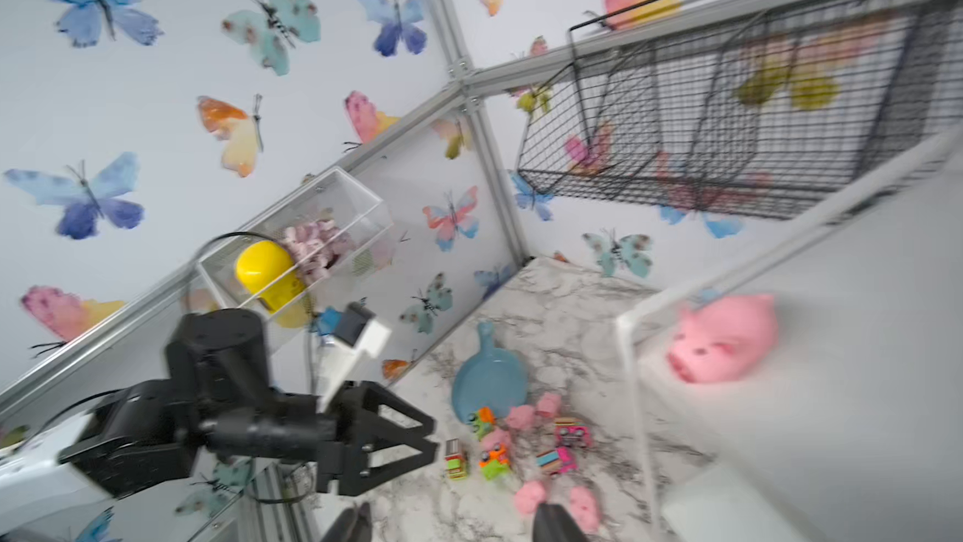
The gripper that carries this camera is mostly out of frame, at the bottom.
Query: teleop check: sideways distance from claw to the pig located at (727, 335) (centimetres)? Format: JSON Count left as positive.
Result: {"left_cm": -12.5}
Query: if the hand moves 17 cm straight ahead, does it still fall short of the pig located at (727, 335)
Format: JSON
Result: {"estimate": false}
